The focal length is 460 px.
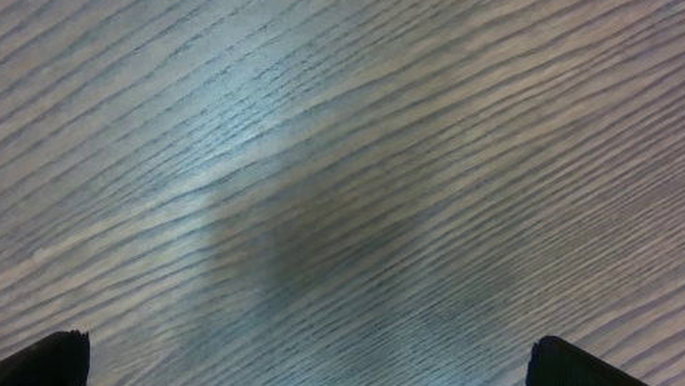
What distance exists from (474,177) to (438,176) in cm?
1.7

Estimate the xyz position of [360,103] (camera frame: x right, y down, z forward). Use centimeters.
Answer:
(0.8, -4.2, 21.8)

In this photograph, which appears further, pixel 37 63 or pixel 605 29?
pixel 605 29

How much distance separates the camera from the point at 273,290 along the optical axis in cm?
22.1

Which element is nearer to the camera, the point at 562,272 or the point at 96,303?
the point at 96,303

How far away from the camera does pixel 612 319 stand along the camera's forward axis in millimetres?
241

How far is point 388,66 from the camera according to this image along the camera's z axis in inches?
8.56

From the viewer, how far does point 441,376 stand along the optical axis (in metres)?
0.234

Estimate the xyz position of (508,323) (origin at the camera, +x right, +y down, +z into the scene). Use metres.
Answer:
(0.082, 0.065, 0.236)

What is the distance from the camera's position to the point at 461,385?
0.774 feet

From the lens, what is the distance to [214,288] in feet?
0.716

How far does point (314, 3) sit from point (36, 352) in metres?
0.181

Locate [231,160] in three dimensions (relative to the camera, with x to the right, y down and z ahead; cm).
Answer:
(-5.2, -1.5, 21.4)

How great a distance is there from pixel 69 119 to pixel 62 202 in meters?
0.039

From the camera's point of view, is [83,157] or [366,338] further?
[366,338]

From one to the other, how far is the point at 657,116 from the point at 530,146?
65mm

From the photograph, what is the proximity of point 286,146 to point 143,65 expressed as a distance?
7.5 cm

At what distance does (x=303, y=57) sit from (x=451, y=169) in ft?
0.288

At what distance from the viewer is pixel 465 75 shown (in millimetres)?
222

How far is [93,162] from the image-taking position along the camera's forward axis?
0.207 metres

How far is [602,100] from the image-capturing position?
23.0cm
